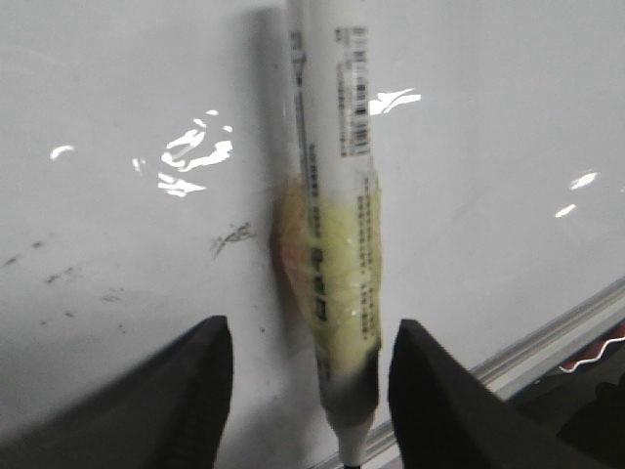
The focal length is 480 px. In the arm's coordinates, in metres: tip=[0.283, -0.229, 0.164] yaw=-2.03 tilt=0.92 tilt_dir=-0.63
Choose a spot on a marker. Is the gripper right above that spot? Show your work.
Marker: pixel (337, 225)
Spot straight below the gripper: (311, 352)
Offset right in the image ≈ -0.002 m
Offset up in the image ≈ 0.019 m
Image right, in the arm's axes = (cos(yaw), sin(yaw)) = (cos(-2.03), sin(-2.03)) = (-0.443, -0.896)
Image up, in the arm's axes = (-sin(yaw), cos(yaw)) = (0.896, -0.443)
Move = offset right × image right + offset up × image up = -0.002 × (-0.443, -0.896) + 0.019 × (0.896, -0.443) = (0.018, -0.007) m
Target = tip + move = (0.283, -0.229) + (0.018, -0.007) = (0.301, -0.236) m
Distance to move = √(0.018² + (-0.007)²) = 0.019 m
Lined up (within 0.02 m)? 0.019 < 0.02, so yes
